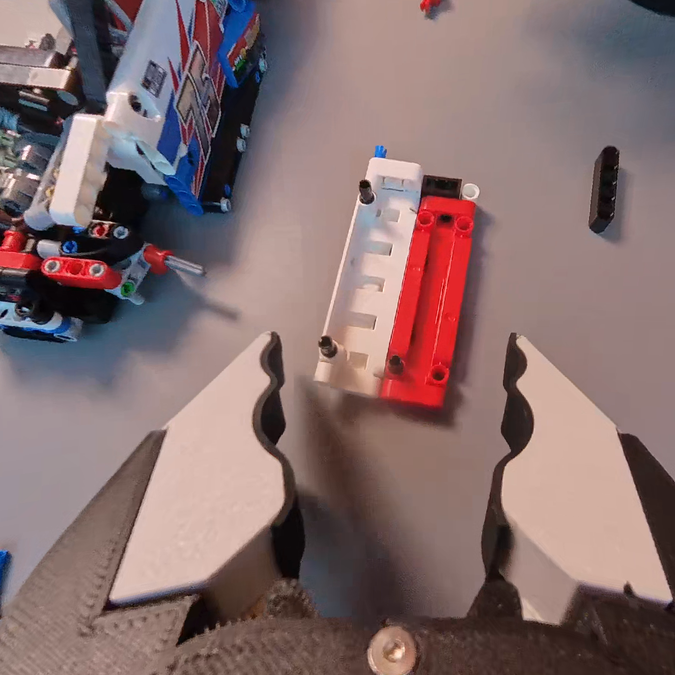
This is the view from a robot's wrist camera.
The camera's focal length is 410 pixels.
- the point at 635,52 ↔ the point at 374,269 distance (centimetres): 17.8
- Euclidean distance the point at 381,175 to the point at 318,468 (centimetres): 11.9
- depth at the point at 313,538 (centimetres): 14.1
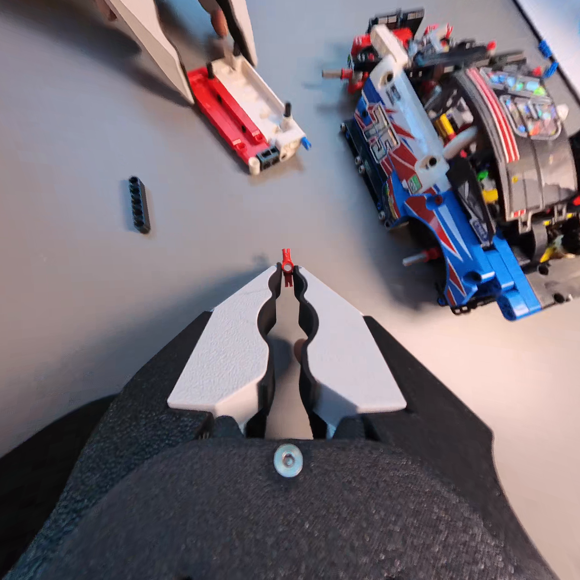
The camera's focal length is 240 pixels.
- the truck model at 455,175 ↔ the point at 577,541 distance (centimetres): 23.1
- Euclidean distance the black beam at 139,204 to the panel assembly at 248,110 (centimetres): 10.7
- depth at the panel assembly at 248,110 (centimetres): 18.4
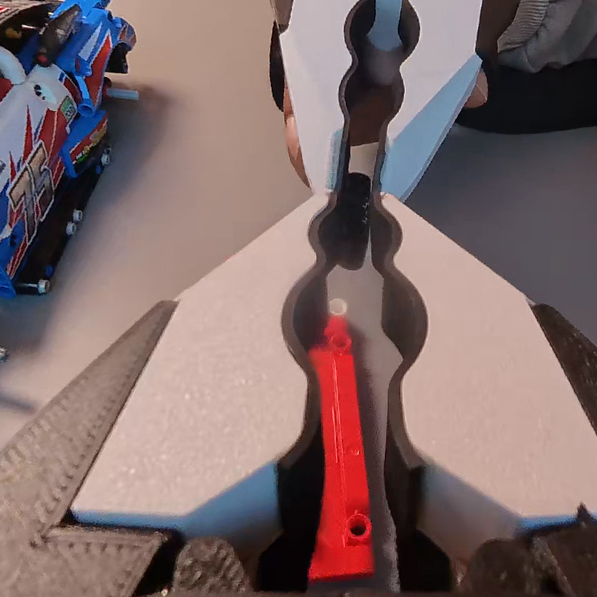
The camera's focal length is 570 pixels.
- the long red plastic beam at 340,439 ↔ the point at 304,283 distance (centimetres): 10.0
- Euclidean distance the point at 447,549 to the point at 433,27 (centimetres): 15.5
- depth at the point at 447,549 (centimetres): 7.5
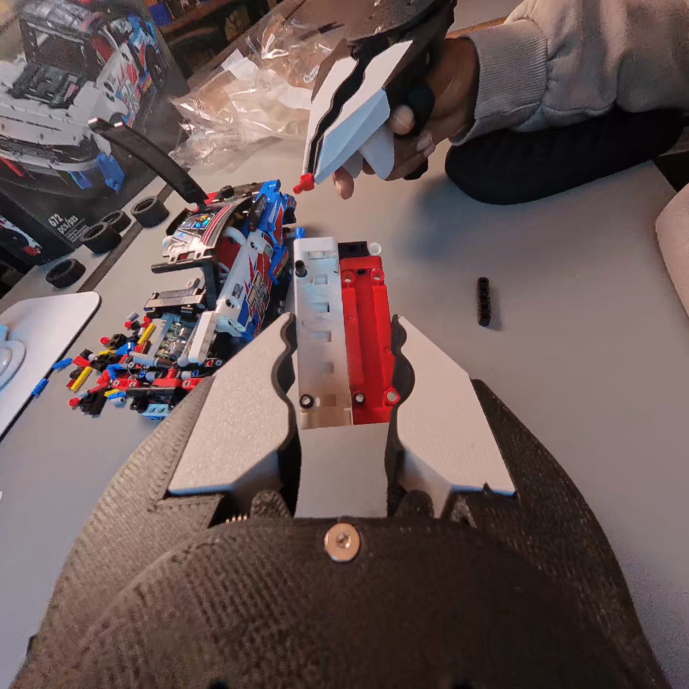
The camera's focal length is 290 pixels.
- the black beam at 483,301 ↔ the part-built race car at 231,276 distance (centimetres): 18.7
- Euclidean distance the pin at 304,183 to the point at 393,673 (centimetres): 21.0
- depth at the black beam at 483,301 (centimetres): 20.1
